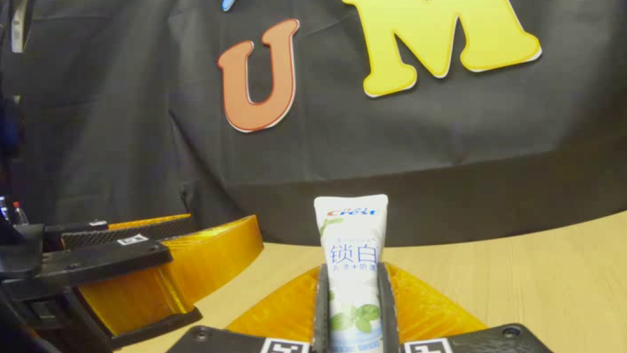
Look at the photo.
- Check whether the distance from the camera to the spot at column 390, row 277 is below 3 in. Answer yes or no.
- No.
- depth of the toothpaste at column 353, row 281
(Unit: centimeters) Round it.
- 12 cm.
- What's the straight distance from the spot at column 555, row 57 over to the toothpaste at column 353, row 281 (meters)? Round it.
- 0.49 m.
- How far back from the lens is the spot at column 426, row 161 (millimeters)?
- 494 mm.
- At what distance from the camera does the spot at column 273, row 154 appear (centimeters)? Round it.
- 73 cm.
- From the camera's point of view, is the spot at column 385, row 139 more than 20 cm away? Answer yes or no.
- Yes.
